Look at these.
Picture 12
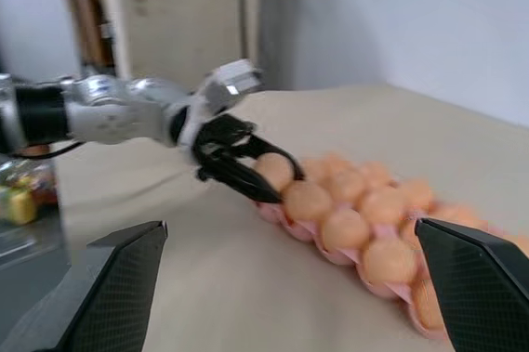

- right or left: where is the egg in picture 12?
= right
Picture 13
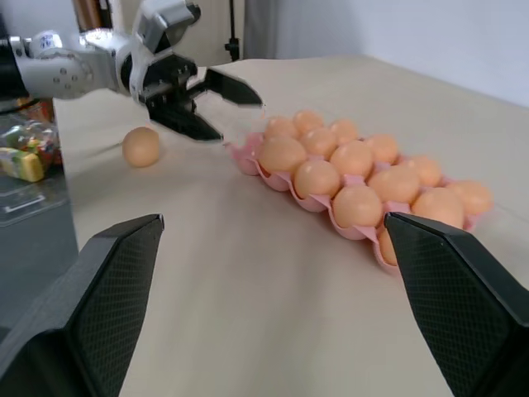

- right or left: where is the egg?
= right
